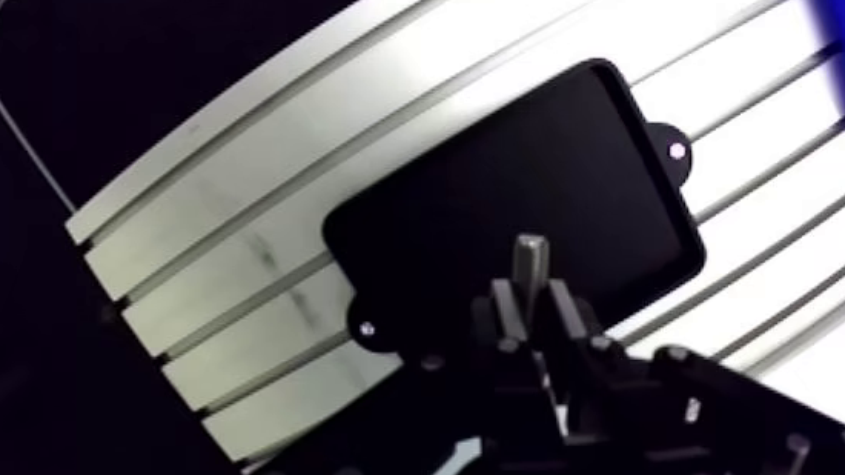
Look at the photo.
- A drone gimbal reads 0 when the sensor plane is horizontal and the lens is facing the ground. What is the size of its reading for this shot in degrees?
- roughly 13 degrees
